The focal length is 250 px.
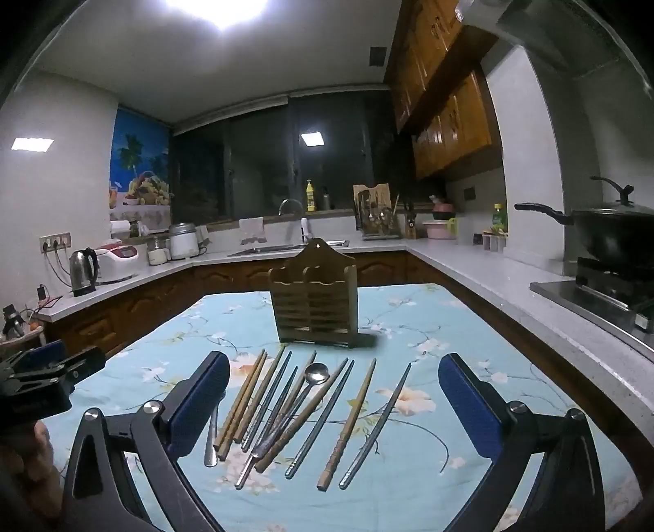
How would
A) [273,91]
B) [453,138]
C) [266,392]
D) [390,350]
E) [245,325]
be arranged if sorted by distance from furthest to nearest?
1. [273,91]
2. [453,138]
3. [245,325]
4. [390,350]
5. [266,392]

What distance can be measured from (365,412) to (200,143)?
278.1 cm

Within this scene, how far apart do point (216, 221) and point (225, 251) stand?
0.34 m

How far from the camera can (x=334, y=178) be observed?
6.751 ft

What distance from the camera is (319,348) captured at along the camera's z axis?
0.43 meters

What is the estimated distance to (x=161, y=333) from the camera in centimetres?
51.2

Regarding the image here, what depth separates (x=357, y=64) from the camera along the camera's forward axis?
4.921 feet

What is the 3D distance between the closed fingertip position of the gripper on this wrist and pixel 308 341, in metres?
0.34

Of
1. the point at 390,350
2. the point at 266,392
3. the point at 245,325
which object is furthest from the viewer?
the point at 245,325

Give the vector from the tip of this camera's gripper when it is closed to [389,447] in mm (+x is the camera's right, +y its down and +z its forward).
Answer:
(56, 128, 77)

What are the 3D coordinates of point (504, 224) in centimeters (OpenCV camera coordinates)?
(90.6, -29.9, 107.5)

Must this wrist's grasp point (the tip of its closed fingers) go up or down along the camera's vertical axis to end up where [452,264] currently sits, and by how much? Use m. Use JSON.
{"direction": "up", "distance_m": 0.090}

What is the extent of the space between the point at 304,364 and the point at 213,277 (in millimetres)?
1439

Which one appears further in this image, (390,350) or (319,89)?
(319,89)

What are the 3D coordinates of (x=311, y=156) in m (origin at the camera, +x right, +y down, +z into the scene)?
(-0.187, -1.107, 2.049)

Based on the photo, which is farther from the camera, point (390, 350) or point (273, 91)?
point (273, 91)

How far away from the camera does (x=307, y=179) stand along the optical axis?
207.8cm

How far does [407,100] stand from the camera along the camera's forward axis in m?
1.35

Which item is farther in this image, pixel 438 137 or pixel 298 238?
pixel 298 238

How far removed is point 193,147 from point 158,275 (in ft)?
5.46

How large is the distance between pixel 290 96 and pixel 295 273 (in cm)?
224.8

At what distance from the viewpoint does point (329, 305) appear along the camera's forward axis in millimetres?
422

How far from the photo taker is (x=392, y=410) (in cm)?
26.0

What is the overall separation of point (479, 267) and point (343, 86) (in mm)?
2122

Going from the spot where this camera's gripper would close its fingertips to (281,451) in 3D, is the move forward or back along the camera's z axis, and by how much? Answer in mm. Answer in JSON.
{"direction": "forward", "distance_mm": 81}

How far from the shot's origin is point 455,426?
0.704ft

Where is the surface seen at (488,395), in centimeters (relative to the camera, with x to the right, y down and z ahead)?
(5.5, 4.0, 6.9)
